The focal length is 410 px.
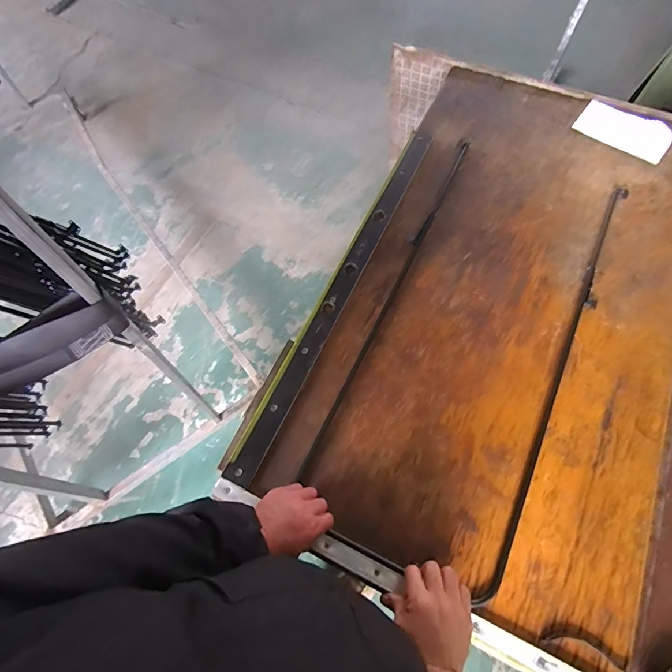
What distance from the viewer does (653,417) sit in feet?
2.272

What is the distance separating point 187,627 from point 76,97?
2.649m

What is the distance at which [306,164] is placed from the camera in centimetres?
197.4

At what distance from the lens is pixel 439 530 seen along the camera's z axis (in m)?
0.625

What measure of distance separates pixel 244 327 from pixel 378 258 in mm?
918

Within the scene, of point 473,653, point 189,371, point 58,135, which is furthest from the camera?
point 58,135

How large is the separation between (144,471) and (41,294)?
2.303 ft

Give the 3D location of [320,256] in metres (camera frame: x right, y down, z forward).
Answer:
(-0.066, -0.342, 1.746)

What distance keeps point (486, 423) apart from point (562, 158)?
25.99 inches

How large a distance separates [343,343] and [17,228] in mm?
503

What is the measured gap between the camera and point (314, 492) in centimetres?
60.9

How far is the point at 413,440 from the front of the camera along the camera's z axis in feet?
2.268

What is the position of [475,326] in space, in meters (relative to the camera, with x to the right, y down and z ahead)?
(0.267, -0.018, 0.774)

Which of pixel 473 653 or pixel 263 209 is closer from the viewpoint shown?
pixel 473 653

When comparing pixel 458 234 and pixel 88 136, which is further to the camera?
pixel 88 136

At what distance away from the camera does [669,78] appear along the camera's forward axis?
1644mm

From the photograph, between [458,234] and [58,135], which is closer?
[458,234]

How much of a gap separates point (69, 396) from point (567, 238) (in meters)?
1.687

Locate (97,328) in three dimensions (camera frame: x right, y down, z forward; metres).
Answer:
(-0.391, -0.012, 0.663)

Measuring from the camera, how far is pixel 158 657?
21.8 cm

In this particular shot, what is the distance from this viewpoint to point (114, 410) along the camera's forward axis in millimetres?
1502

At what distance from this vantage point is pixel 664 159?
930mm

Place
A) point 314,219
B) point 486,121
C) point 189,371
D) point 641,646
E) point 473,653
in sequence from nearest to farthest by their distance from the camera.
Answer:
point 641,646, point 486,121, point 473,653, point 189,371, point 314,219
